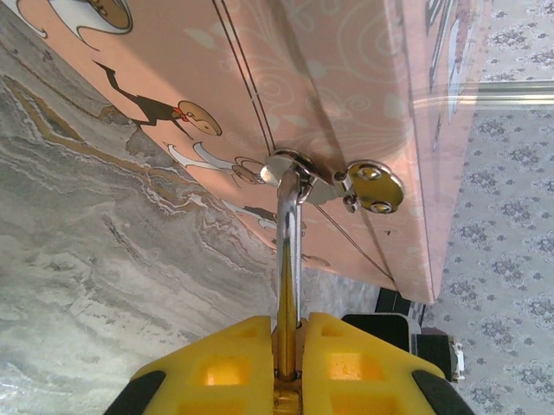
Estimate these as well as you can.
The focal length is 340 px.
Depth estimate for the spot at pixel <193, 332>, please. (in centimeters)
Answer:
Roughly 14.8cm
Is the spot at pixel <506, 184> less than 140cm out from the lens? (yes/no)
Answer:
Yes
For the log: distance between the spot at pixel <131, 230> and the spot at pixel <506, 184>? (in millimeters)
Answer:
Roughly 749mm
